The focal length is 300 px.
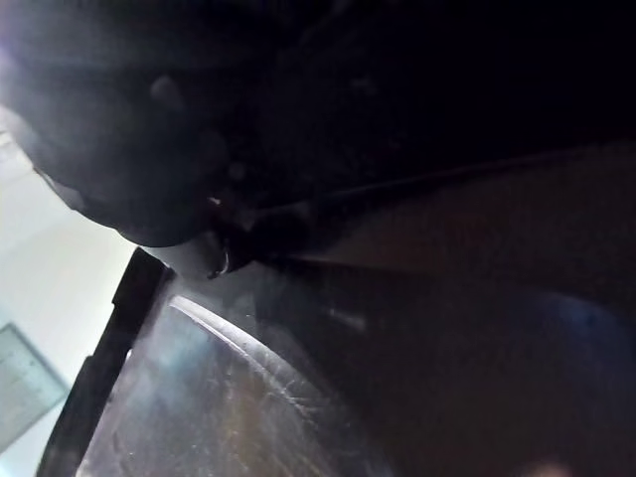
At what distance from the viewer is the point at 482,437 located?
0.08m

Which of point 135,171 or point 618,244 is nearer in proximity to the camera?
point 618,244

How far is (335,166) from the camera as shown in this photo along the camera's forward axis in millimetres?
74

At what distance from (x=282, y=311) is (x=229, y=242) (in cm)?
2.6

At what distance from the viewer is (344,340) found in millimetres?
69

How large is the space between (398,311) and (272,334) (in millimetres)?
41

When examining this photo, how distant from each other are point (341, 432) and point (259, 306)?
0.164ft

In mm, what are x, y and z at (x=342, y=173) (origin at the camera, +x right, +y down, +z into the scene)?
(8, -19, 74)

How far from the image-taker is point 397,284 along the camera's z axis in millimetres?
63

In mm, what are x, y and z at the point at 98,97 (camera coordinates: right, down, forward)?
(-36, -26, 51)

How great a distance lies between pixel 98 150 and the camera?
0.06m

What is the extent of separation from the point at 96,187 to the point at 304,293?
5.3cm

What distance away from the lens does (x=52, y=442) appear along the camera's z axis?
0.23 meters

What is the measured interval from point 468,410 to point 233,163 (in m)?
0.07

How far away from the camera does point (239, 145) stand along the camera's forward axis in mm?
71

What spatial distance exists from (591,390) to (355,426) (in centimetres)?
4.2

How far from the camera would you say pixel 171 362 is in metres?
0.16

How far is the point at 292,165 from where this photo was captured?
2.97 inches

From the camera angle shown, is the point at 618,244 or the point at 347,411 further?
the point at 347,411

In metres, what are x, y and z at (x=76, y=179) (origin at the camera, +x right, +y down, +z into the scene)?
(-0.047, -0.014, 0.060)
